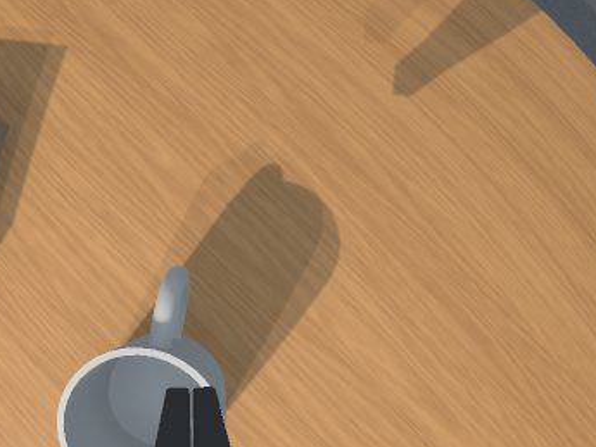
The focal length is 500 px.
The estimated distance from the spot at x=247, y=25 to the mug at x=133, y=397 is 241 millimeters.
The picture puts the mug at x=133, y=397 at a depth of 257 millimeters.
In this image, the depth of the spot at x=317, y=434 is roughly 273 millimeters.
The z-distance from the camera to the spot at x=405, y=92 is 312 millimeters.
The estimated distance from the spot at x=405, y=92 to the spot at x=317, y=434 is 217 millimeters.
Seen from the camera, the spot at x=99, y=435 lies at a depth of 216 millimeters.
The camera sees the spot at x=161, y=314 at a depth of 198 millimeters.
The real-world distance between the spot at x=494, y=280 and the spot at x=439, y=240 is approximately 47 millimeters.
